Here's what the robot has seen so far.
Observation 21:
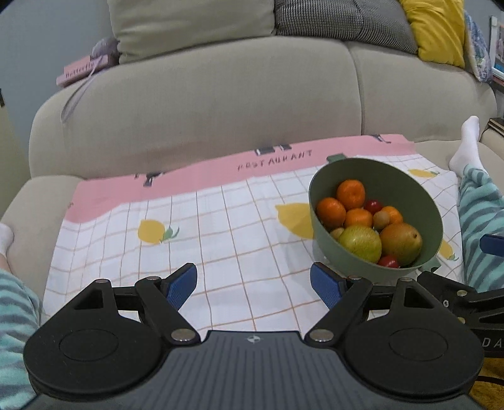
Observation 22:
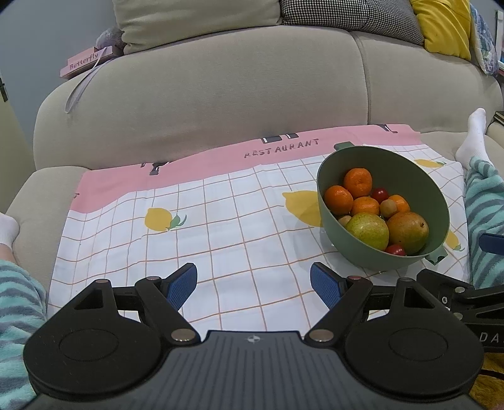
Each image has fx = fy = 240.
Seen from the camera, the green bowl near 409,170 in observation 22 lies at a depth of 30.6 centimeters.
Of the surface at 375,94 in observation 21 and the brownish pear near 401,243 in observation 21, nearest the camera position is the brownish pear near 401,243 in observation 21.
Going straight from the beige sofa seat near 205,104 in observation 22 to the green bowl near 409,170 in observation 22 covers 43.4 centimeters.
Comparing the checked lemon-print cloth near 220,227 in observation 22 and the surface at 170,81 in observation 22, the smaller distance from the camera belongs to the checked lemon-print cloth near 220,227 in observation 22.
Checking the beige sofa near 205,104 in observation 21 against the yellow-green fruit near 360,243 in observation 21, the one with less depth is the yellow-green fruit.
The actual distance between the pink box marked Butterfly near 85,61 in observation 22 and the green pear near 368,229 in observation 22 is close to 76.9 centimeters.
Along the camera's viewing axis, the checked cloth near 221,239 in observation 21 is 34.6 centimeters out.
